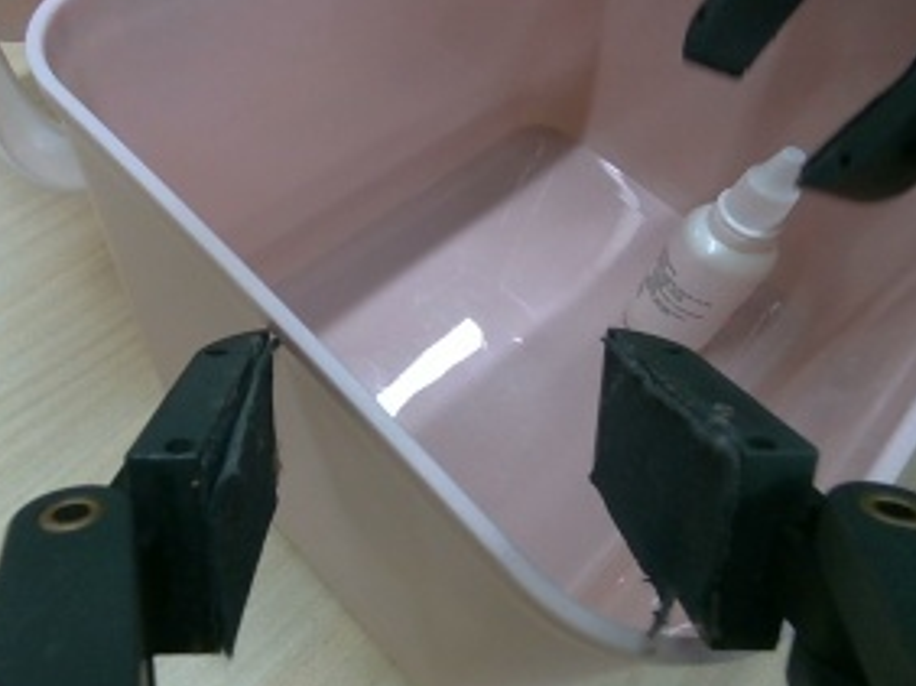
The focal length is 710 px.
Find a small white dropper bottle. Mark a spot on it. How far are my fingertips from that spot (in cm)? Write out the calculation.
Where the fingertips would meet: at (443, 379), depth ≈ 11.4 cm
Small white dropper bottle: at (706, 268), depth ≈ 21.8 cm
Forward = object depth - fingertip depth = 21.8 - 11.4 = 10.4 cm
Right of the fingertips ≈ 9.0 cm
Down from the fingertips ≈ -2.7 cm
Total distance = sqrt(forward^2 + right^2 + down^2) = sqrt(10.4^2 + 9.0^2 + (-2.7)^2) = 14.0 cm
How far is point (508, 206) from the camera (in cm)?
28.7
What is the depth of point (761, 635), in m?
0.071
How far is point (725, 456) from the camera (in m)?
0.068
